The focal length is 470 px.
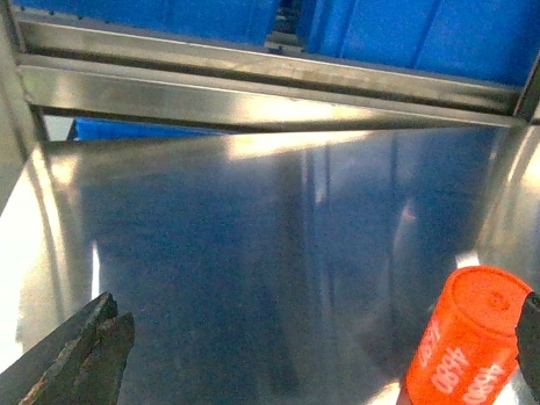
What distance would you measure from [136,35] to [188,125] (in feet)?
0.344

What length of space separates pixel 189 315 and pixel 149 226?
100 mm

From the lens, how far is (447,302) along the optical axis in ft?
0.725

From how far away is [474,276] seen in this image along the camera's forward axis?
0.226 metres

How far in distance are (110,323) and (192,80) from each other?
16.85 inches

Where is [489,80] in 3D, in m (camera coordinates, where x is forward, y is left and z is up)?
(0.608, -0.288, 0.161)

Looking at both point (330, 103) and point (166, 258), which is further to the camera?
point (330, 103)

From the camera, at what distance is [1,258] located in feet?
1.122

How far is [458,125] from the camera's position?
556mm

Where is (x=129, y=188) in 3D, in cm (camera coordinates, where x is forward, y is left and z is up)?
(41.4, 12.4, 1.2)

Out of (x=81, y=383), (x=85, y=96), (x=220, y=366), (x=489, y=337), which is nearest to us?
(x=81, y=383)

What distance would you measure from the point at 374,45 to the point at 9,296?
46.7 centimetres

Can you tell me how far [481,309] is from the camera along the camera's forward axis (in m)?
0.210

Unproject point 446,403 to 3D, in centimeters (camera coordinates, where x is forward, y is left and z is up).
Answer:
(23.9, -9.1, -10.5)

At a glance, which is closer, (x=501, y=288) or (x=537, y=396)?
(x=537, y=396)

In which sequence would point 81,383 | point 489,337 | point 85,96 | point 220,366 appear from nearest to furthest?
point 81,383, point 489,337, point 220,366, point 85,96

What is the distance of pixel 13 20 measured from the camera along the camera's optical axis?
0.432 m

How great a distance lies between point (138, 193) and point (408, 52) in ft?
1.230

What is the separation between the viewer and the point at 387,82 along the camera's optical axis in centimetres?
55.4

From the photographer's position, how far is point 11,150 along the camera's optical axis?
1.546ft

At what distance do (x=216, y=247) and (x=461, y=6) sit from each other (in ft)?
1.374

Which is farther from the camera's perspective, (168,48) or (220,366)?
(168,48)

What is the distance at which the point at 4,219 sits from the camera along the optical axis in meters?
0.375
